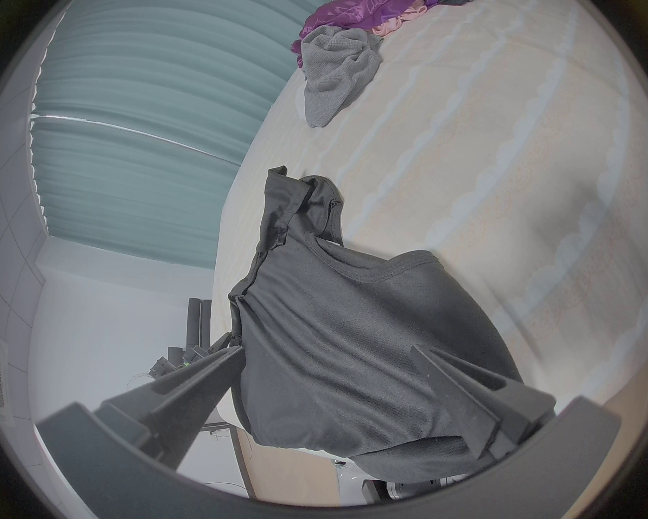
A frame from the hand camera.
Operator: does the camera sit more than 100 millimeters from the surface at (291, 342)
Robot: Yes
Operator: How far is the surface at (324, 236) from the surface at (405, 273), in mm?
Robot: 130 millimeters
Operator: Work out whether the surface at (446, 210) or the surface at (224, 216) is the more distant one.
Robot: The surface at (224, 216)
